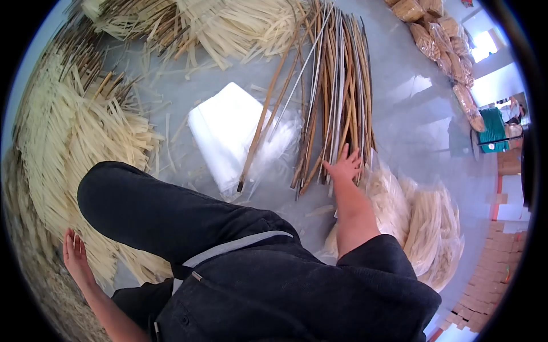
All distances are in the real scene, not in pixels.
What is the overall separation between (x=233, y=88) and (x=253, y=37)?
1.094 ft

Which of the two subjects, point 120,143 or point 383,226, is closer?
point 383,226

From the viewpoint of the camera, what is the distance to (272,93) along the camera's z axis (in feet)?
2.420

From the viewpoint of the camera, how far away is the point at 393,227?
1.581 feet

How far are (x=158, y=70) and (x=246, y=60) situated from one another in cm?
48.2

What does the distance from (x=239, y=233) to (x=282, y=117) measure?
1.715ft

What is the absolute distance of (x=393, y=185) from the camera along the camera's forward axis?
506mm

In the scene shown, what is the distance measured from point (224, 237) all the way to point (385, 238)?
10.92 inches

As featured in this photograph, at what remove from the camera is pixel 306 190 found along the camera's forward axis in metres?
0.713

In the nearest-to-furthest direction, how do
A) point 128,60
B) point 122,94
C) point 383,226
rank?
1. point 383,226
2. point 122,94
3. point 128,60

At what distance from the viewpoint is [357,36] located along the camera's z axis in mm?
775

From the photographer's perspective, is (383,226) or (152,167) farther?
(152,167)

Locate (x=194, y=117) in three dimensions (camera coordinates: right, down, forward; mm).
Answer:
(-320, -219, 688)

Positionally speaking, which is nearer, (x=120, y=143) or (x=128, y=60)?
(x=120, y=143)

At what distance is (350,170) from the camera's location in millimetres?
562

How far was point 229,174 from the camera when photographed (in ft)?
2.236

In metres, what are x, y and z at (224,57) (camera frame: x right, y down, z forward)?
(-0.214, -0.538, 0.712)

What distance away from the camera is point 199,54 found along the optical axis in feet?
2.333

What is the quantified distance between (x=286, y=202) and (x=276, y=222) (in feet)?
1.099

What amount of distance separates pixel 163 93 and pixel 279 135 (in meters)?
0.600

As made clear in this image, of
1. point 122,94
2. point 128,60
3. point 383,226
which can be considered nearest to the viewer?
point 383,226

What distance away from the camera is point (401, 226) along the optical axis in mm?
493

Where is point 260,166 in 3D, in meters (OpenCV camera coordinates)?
(-0.029, -0.006, 0.676)
